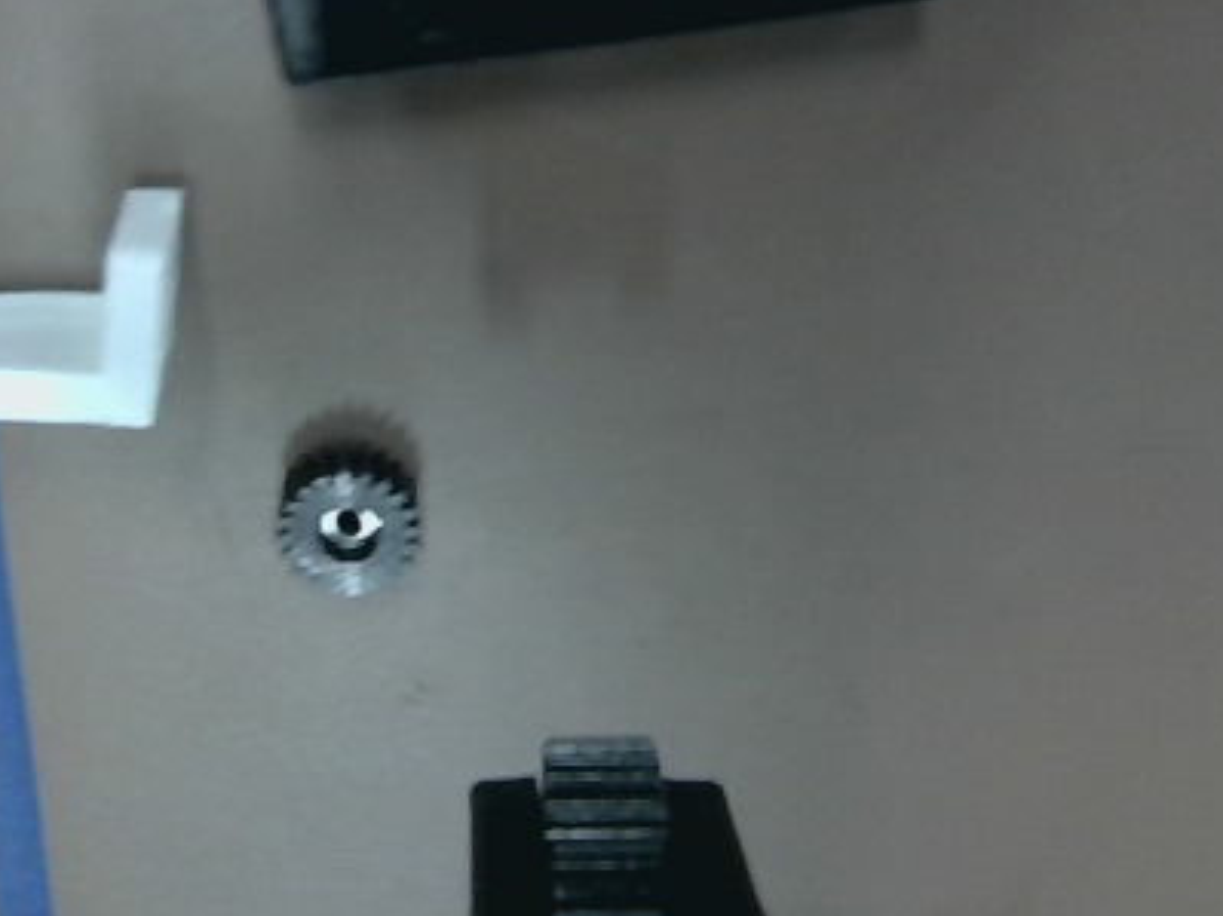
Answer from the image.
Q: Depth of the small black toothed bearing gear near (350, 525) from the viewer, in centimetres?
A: 20.7 cm
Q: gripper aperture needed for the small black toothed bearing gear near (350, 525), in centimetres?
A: 2.0 cm
